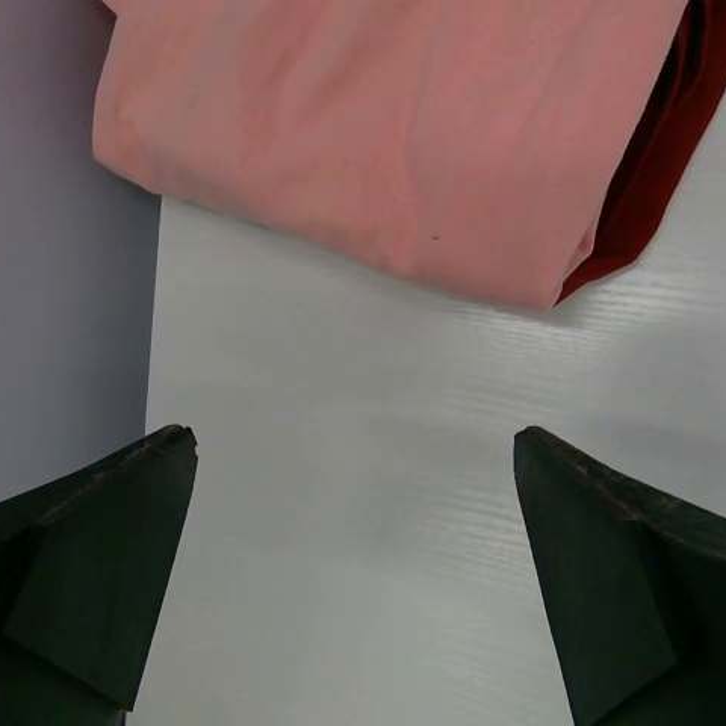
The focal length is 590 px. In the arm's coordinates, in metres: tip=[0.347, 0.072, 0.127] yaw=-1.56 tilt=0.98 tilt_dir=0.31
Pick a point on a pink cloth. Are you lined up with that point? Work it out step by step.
Pink cloth: pixel (437, 139)
Spot straight below the gripper: (468, 414)
Offset right in the picture ≈ 0.008 m (as if seen from straight overhead; perspective puts the point's pixel left of the landing spot)
Offset up in the picture ≈ 0.093 m
Picture right, in the arm's axes = (cos(yaw), sin(yaw)) = (cos(-1.56), sin(-1.56)) = (0.011, -1.000)
Picture up, in the arm's axes = (-sin(yaw), cos(yaw)) = (1.000, 0.011)
Move = offset right * picture right + offset up * picture up = 0.008 * (0.011, -1.000) + 0.093 * (1.000, 0.011) = (0.093, -0.007) m
New position = tip + move = (0.347, 0.072) + (0.093, -0.007) = (0.440, 0.065) m
Length of the move = sqrt(0.093^2 + (-0.007)^2) = 0.093 m
Lined up (within 0.02 m)? 0.093 >= 0.02, so no
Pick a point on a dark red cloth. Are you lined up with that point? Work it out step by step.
Dark red cloth: pixel (713, 37)
Spot straight below the gripper: (468, 414)
Offset right in the picture ≈ 0.092 m
Offset up in the picture ≈ 0.130 m
Picture right, in the arm's axes = (cos(yaw), sin(yaw)) = (cos(-1.56), sin(-1.56)) = (0.011, -1.000)
Picture up, in the arm's axes = (-sin(yaw), cos(yaw)) = (1.000, 0.011)
Move = offset right * picture right + offset up * picture up = 0.092 * (0.011, -1.000) + 0.130 * (1.000, 0.011) = (0.131, -0.091) m
New position = tip + move = (0.347, 0.072) + (0.131, -0.091) = (0.478, -0.019) m
Length of the move = sqrt(0.131^2 + (-0.091)^2) = 0.160 m
Lined up (within 0.02 m)? 0.160 >= 0.02, so no
